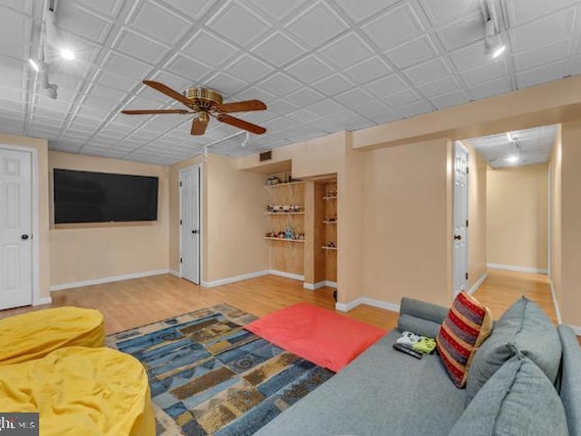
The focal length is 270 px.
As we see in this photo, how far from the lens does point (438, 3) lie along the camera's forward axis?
1542 mm

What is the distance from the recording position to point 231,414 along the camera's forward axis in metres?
1.83

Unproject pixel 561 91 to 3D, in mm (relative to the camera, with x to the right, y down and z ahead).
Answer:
(2339, -1094, 2320)

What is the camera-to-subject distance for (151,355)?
2594mm

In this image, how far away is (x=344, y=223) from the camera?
3.80 m

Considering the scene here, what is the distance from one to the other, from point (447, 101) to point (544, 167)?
5.05 m

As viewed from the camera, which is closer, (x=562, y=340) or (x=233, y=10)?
(x=562, y=340)

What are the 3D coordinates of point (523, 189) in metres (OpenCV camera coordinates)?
(5.32, -0.65, 6.14)

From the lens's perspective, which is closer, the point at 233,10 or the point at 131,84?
the point at 233,10

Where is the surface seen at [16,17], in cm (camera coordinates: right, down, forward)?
(-164, -120, 167)

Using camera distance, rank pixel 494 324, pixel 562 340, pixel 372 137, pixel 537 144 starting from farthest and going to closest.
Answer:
pixel 537 144, pixel 372 137, pixel 494 324, pixel 562 340

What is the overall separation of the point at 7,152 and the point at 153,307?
2.98m

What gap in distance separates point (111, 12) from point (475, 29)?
2.24 meters

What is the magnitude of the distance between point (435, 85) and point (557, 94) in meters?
1.02

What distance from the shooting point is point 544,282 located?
5206mm

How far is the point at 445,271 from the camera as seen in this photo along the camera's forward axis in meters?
3.36

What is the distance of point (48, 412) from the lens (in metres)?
1.33

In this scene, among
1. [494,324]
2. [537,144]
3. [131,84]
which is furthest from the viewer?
[537,144]

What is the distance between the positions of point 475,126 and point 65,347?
13.5 feet

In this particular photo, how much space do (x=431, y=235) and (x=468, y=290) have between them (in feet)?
5.64

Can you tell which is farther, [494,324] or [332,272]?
[332,272]

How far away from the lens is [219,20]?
1694 millimetres

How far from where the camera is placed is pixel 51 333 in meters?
2.07
